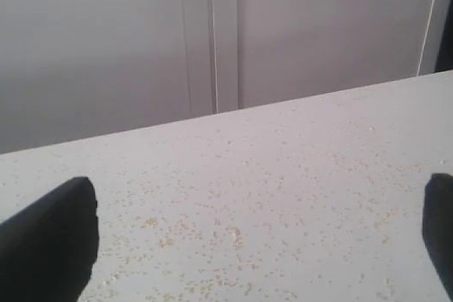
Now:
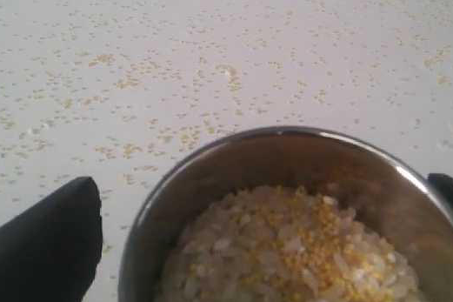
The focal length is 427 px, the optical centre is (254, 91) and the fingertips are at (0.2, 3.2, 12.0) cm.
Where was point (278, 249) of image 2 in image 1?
out of view
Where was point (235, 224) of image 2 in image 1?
out of view
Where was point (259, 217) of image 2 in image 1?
out of view
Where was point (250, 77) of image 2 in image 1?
[249, 237]
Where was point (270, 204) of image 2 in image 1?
out of view
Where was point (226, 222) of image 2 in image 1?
out of view
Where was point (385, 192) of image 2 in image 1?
out of view
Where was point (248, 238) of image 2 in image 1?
out of view
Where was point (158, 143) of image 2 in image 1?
[185, 293]
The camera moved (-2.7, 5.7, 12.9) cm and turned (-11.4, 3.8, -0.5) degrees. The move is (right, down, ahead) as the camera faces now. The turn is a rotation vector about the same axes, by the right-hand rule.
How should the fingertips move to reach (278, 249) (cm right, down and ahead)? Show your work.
In image 1: out of view, so can't triangulate
Depth ≈ 9.9 cm
Right of the camera = (x - centre x) * depth / focal length = (278 - 254) * 9.9 / 427 = 0.6 cm
Down from the camera = (y - centre y) * depth / focal length = (249 - 91) * 9.9 / 427 = 3.7 cm
Offset = (right, down, depth) - fingertips = (0.6, 3.7, 9.9) - (0.2, 3.2, 12.0) = (0.4, 0.5, -2.1) cm
Between the fingers? yes
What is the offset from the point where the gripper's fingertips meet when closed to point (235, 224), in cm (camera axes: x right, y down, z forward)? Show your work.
In image 1: out of view, so can't triangulate
Depth ≈ 10.4 cm
Right of the camera = (x - centre x) * depth / focal length = (235 - 254) * 10.4 / 427 = -0.5 cm
Down from the camera = (y - centre y) * depth / focal length = (224 - 91) * 10.4 / 427 = 3.2 cm
Offset = (right, down, depth) - fingertips = (-0.5, 3.2, 10.4) - (0.2, 3.2, 12.0) = (-0.7, 0.0, -1.6) cm
Between the fingers? yes
